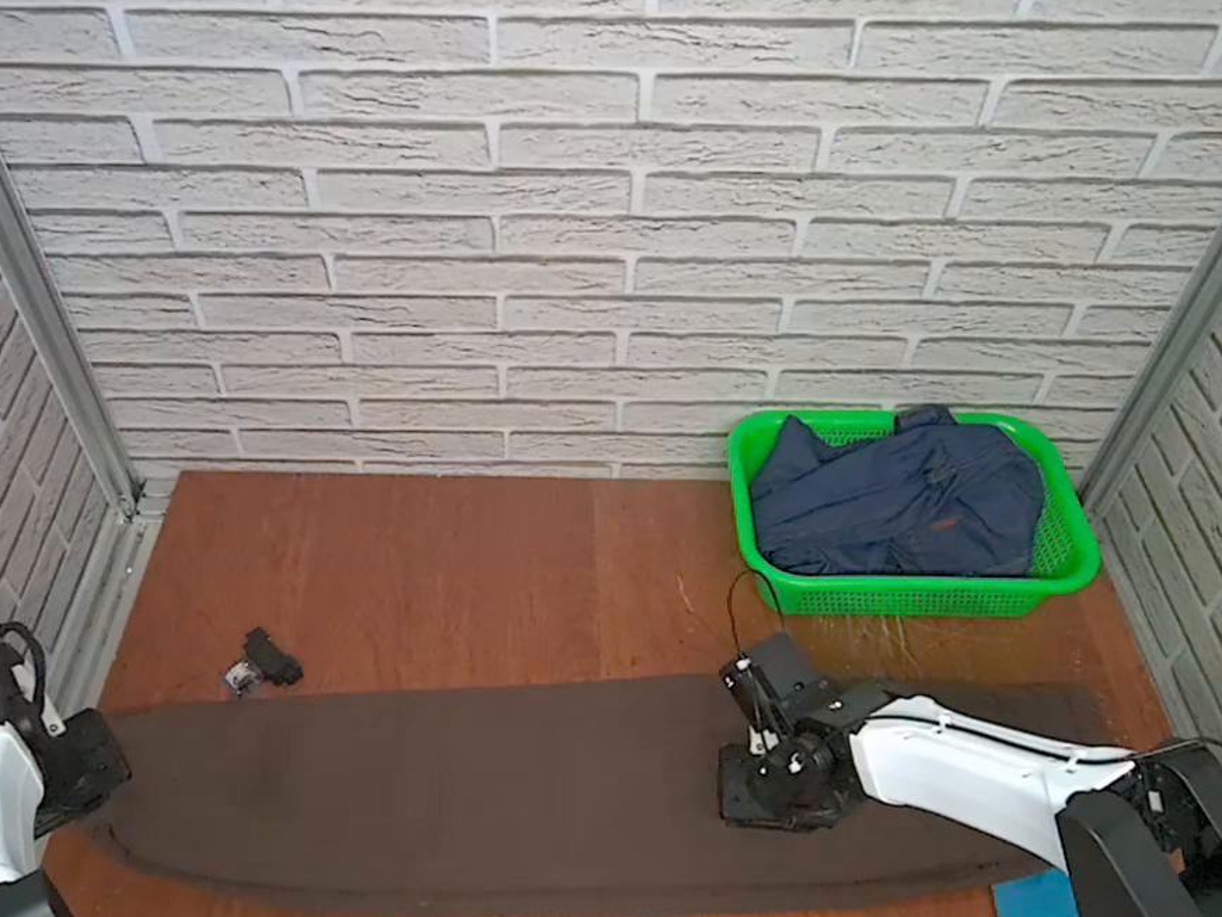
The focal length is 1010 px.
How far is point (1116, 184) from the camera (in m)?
0.991
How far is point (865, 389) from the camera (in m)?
1.187
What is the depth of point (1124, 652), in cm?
111.5
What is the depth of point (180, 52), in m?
0.885
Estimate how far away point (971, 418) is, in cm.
119.5
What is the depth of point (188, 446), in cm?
123.3
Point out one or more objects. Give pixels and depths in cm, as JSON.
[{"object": "green plastic basket", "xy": [1067, 557], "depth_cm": 110.3}, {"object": "navy blue trousers", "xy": [941, 495], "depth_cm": 114.3}]
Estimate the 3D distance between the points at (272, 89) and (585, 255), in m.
0.332
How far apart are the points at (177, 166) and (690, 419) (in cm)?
60.9
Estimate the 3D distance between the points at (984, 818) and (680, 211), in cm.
66.9
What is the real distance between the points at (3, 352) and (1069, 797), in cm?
101.7
